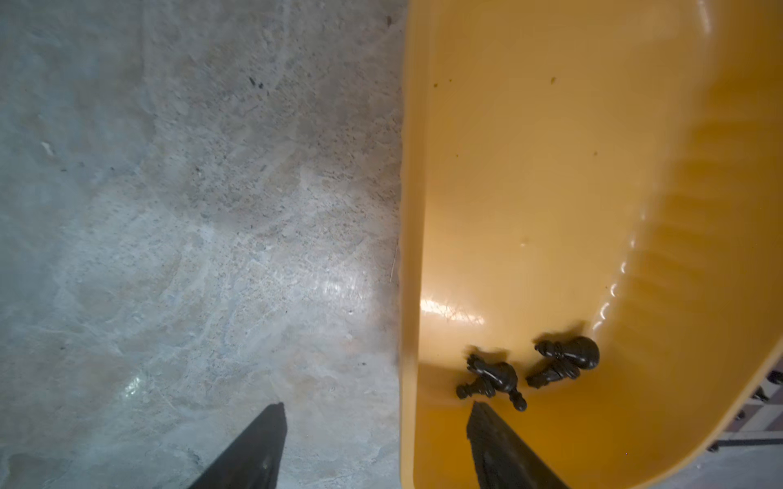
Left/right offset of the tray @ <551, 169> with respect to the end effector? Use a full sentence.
The side-to-side move that centers the gripper on the tray @ <551, 169> is 8.8 cm to the right.
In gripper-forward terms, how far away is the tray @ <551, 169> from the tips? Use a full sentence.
Along the gripper's pointing direction, the tray @ <551, 169> lies ahead of the fingertips by 7.8 cm.
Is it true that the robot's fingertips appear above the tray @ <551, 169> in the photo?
No.
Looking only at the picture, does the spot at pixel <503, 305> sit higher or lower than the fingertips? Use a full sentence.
In the picture, the spot at pixel <503, 305> appears higher than the fingertips.
